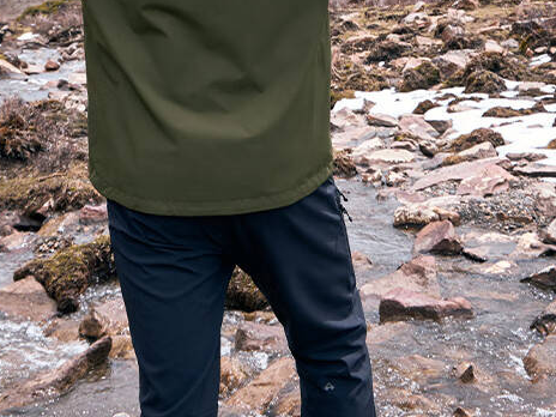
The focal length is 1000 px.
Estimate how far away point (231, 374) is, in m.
4.441
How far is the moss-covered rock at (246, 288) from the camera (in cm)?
534.8
